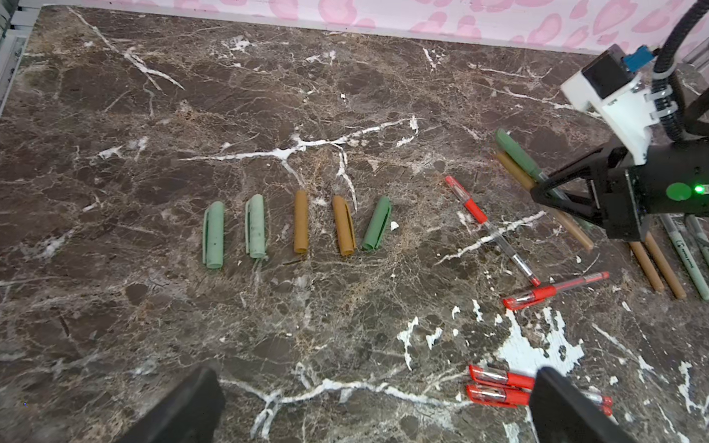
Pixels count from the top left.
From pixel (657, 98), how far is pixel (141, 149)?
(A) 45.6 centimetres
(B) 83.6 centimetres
(A) 45.6 centimetres
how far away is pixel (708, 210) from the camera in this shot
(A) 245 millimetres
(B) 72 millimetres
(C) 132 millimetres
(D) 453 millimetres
(A) 245 millimetres
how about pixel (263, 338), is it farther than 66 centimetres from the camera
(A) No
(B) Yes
(A) No
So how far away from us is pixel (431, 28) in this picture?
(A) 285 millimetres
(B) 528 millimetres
(B) 528 millimetres
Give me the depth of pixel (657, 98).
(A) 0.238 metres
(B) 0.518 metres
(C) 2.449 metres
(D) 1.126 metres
(A) 0.238 metres
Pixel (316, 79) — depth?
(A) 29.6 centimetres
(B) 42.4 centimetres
(B) 42.4 centimetres
